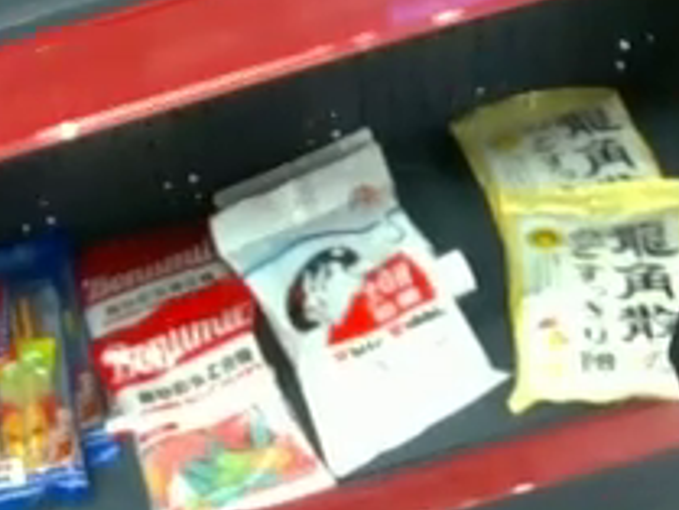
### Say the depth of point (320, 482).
717 millimetres

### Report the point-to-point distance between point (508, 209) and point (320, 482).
260 millimetres

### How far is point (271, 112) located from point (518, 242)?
214 millimetres

